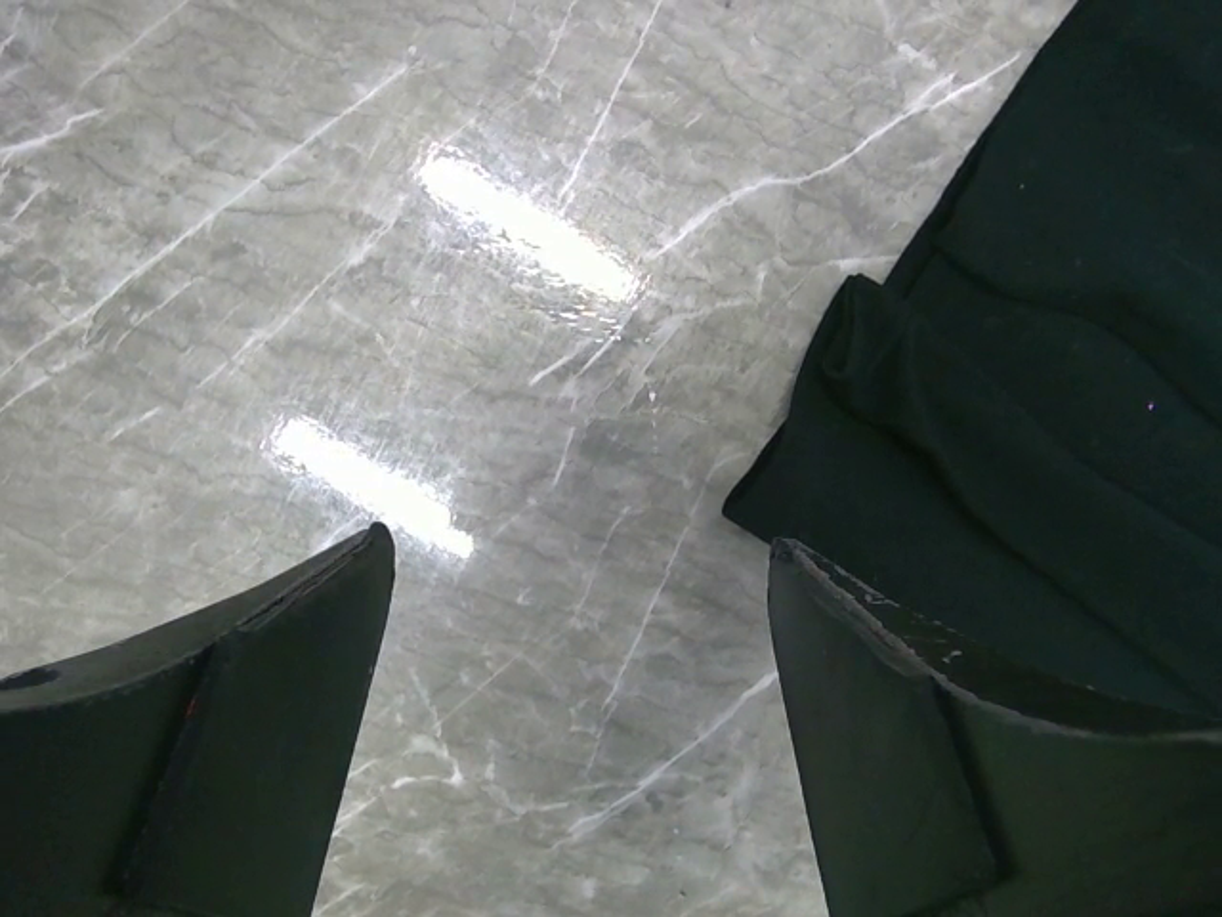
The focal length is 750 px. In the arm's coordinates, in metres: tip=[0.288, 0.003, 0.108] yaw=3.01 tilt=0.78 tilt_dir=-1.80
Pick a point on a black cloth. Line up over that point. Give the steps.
Black cloth: pixel (999, 440)
Where the gripper would land: (564, 484)
Error right in the image ≈ 0.147 m
Error up in the image ≈ 0.014 m
Image right, in the arm's axes = (cos(yaw), sin(yaw)) = (cos(3.01), sin(3.01)) = (-0.991, 0.131)
Image up, in the arm's axes = (-sin(yaw), cos(yaw)) = (-0.131, -0.991)
Move = error right * image right + error up * image up = 0.147 * (-0.991, 0.131) + 0.014 * (-0.131, -0.991) = (-0.148, 0.005) m
Goal = tip + move = (0.288, 0.003) + (-0.148, 0.005) = (0.140, 0.008) m
Length of the move = sqrt((-0.148)^2 + 0.005^2) = 0.148 m
Lined up before the move (within 0.02 m)? 0.148 >= 0.02, so no
